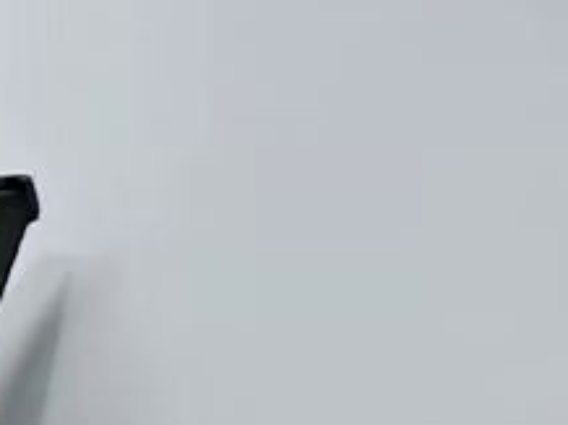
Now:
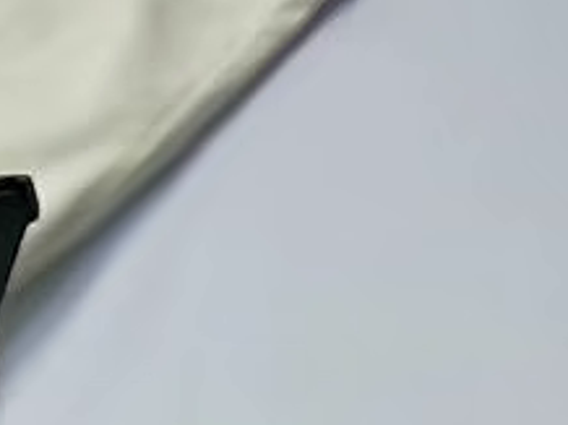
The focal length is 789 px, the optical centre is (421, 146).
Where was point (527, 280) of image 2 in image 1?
out of view
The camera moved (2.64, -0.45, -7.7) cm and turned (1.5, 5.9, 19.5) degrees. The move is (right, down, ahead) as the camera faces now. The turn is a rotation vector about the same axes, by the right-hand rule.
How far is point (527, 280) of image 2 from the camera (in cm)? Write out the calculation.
Match in image 1: out of view, so can't triangulate
Depth ~ 21.8 cm
